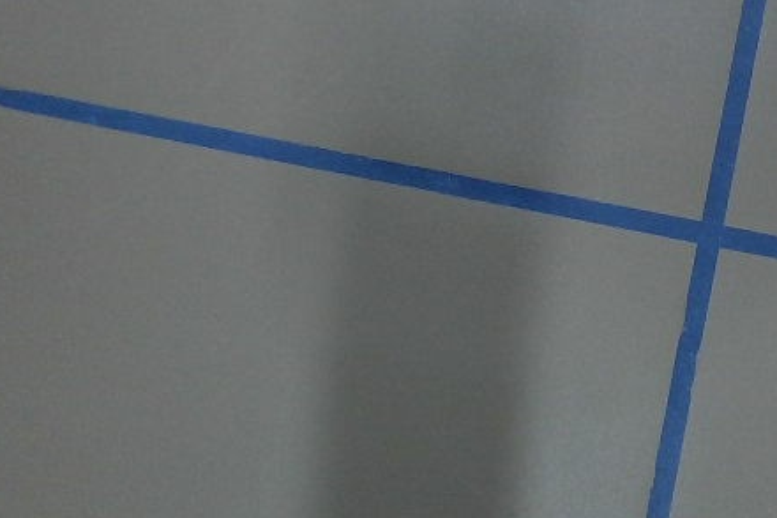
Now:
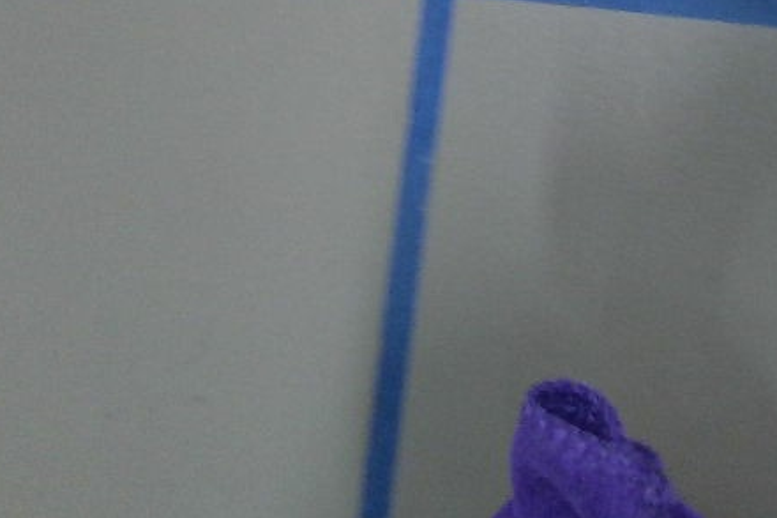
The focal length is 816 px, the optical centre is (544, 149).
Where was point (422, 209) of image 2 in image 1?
[686, 387]
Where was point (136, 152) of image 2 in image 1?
[470, 337]
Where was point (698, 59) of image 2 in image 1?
out of view
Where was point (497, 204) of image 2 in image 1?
[738, 385]
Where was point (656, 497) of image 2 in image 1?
out of view
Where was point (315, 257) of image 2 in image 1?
[607, 416]
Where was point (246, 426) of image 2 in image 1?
out of view
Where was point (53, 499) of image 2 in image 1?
out of view
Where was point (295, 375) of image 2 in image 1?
[590, 498]
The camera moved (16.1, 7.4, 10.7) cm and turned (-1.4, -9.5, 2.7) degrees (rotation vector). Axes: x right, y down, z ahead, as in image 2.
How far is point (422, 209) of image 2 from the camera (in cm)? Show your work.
Same point in image 1: (686, 387)
Lens distortion: small
Corrected for the turn = (686, 387) rotated by (1.4, 9.5, -2.7) degrees = (841, 365)
Parallax in x = 841 - 422 = 419 px
Pixels from centre = 841 - 544 = 297 px
Depth = (focal length * move right - pixels from centre * move ahead) / parallax = (816 * 16.1 - 297 * 10.7) / 419 = (13137.6 - 3177.9) / 419 = 9959.7 / 419 = 23.8 cm
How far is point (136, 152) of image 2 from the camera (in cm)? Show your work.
Same point in image 1: (470, 337)
Lens distortion: small
Corrected for the turn = (470, 337) rotated by (1.4, 9.5, -2.7) degrees = (614, 316)
Parallax in x = 614 - 136 = 478 px
Pixels from centre = 614 - 544 = 70 px
Depth = (focal length * move right - pixels from centre * move ahead) / parallax = (816 * 16.1 - 70 * 10.7) / 478 = (13137.6 - 749) / 478 = 12388.6 / 478 = 25.9 cm
